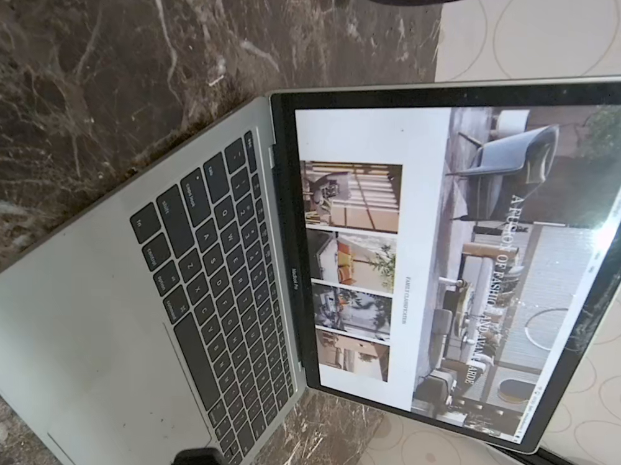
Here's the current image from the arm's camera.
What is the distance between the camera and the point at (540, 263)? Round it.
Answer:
0.29 metres.
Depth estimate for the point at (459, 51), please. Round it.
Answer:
0.55 metres.
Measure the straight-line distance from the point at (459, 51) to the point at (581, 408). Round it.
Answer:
0.56 metres.
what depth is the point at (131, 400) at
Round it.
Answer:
0.23 metres.
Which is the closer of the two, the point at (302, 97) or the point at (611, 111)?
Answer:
The point at (611, 111).
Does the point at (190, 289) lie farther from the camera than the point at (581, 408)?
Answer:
No.
